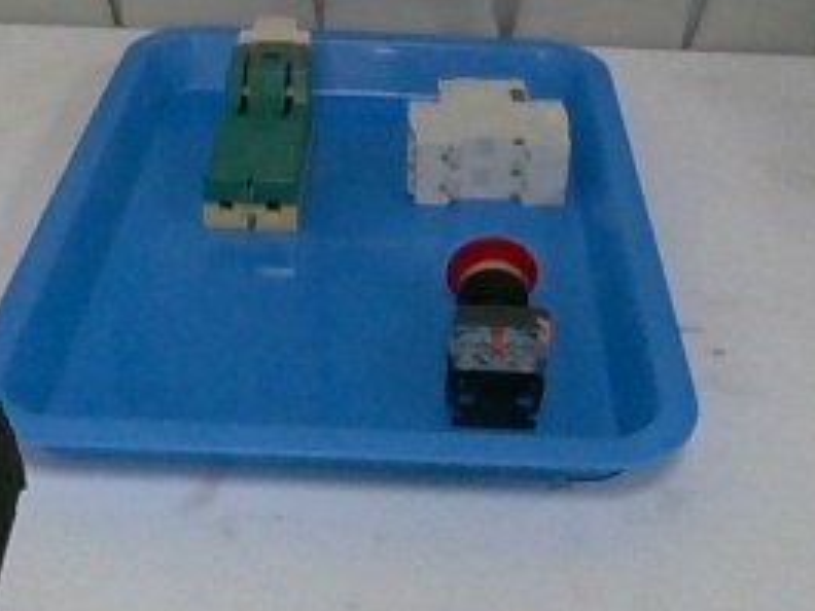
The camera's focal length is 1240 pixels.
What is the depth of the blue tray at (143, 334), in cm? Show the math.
True size ≈ 26.4 cm
Edges: (37, 230), (663, 264)
Size in the image = sqrt((663 - 37)^2 + (264 - 230)^2) = 627 px
Depth = focal length * true size / size in the image = 1240 * 26.4 / 627 = 52.2 cm
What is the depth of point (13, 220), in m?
0.59
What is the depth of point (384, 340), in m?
0.52
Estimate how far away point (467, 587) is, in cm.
40.9
